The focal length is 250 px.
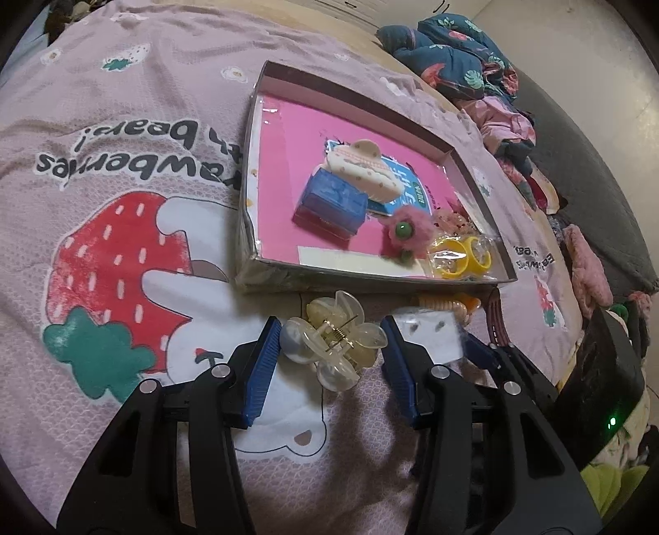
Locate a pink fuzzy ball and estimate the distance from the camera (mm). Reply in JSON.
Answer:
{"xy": [406, 233], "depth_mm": 183}

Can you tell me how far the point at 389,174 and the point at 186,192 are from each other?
0.519 ft

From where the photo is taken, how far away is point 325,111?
0.846ft

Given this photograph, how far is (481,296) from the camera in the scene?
247 mm

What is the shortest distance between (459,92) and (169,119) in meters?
1.192

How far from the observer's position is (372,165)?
197mm

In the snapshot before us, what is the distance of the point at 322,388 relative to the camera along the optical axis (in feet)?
0.404

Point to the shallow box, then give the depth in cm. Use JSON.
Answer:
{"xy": [371, 280], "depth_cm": 13.2}

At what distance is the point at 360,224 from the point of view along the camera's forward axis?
0.166 meters

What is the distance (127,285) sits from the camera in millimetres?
96

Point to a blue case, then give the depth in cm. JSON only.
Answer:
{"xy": [330, 204], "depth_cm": 15.8}

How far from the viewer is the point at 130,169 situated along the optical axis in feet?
0.389

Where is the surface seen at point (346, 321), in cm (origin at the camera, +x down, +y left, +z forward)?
(2.6, -0.8, 10.9)

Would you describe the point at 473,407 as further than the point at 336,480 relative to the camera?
No

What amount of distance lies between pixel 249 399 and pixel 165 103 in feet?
0.705

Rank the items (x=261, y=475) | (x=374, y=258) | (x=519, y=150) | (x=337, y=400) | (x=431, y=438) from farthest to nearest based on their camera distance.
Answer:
(x=519, y=150), (x=374, y=258), (x=337, y=400), (x=261, y=475), (x=431, y=438)

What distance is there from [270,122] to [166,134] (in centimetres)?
10.0

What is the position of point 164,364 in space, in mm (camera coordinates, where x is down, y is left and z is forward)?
(46, 74, 90)

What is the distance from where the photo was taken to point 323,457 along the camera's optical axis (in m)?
0.104

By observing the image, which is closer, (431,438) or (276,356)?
(431,438)
